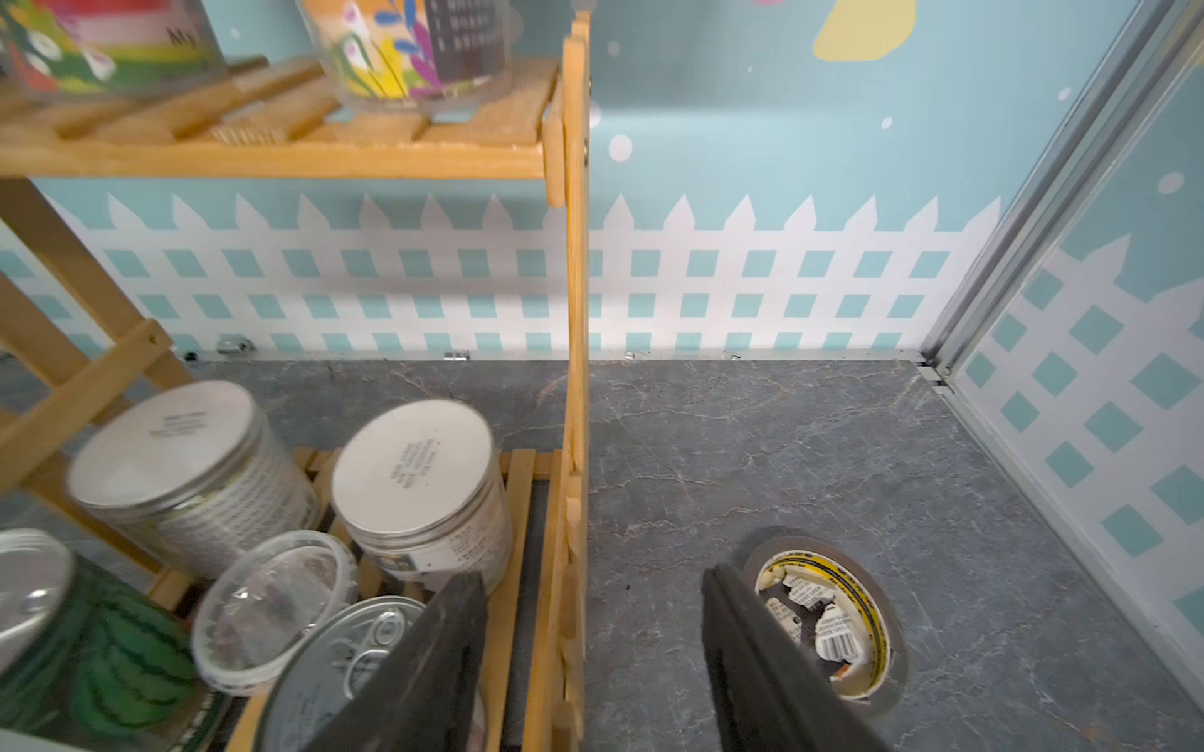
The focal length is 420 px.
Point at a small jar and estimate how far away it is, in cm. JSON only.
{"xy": [407, 53], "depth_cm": 11.1}
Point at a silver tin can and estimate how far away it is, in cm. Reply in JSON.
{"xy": [185, 471], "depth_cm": 22.8}
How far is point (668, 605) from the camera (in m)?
0.293
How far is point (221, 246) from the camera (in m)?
0.430
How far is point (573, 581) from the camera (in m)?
0.170
